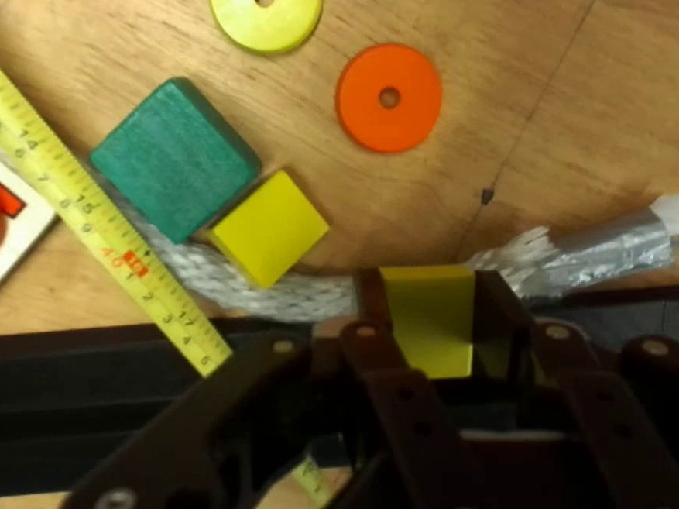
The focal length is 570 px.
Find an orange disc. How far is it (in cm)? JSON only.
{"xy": [388, 95], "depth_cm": 19.9}
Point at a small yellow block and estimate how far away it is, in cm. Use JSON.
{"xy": [271, 231], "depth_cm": 19.4}
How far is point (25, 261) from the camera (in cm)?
21.6
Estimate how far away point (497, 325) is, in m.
0.146
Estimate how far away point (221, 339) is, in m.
0.208
